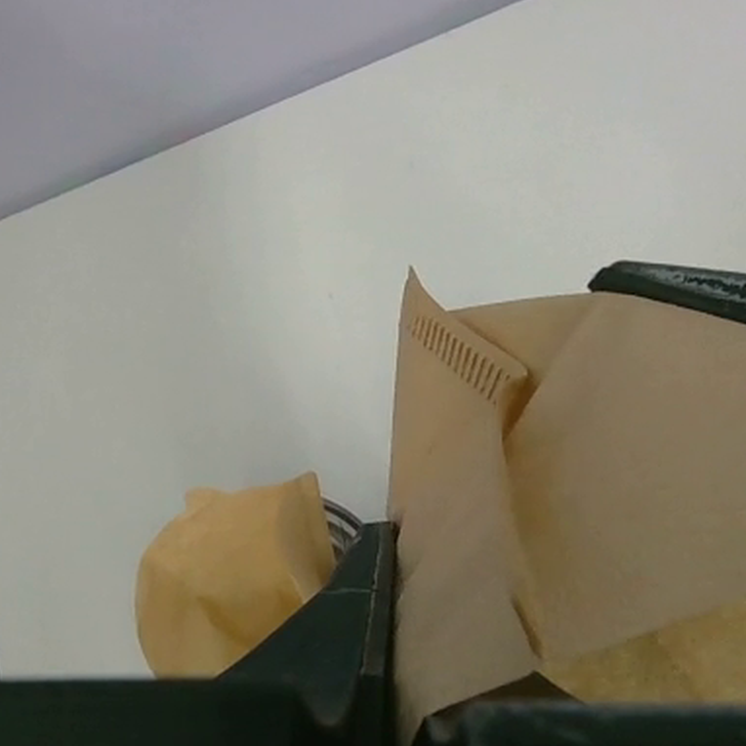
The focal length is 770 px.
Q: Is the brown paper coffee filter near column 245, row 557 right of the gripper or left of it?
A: Left.
